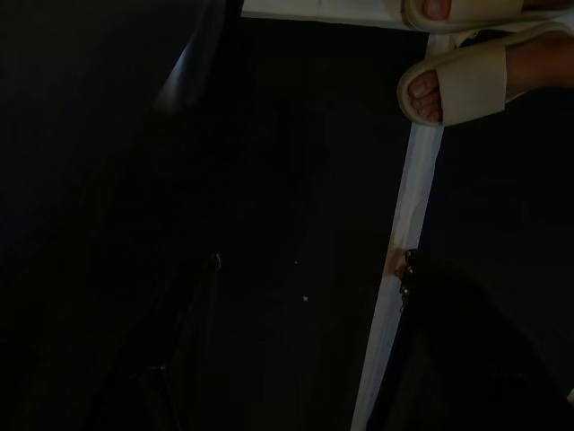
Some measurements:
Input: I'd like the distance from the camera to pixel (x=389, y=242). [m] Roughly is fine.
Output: 0.64 meters
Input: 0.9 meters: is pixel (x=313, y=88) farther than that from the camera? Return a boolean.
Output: false
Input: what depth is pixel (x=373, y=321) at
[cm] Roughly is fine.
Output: 69 centimeters
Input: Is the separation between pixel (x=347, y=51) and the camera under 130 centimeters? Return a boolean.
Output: true
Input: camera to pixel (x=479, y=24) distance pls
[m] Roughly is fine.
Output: 0.52 meters
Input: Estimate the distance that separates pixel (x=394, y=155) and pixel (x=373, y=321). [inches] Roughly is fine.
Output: 13 inches
